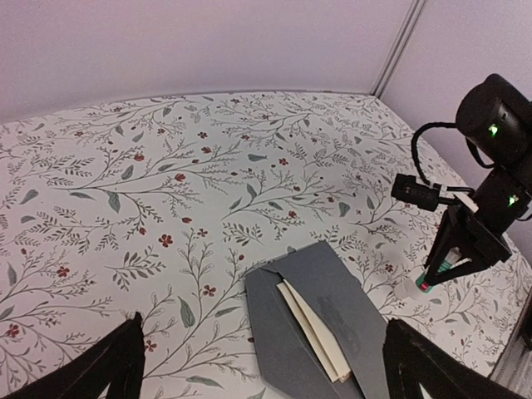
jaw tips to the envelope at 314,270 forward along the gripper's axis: 19.4 centimetres.
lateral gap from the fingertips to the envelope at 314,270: Right by 6.0 centimetres.
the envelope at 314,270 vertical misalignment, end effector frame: Down by 13.4 centimetres.
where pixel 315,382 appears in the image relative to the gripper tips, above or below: Below.
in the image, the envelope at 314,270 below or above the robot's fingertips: Above.
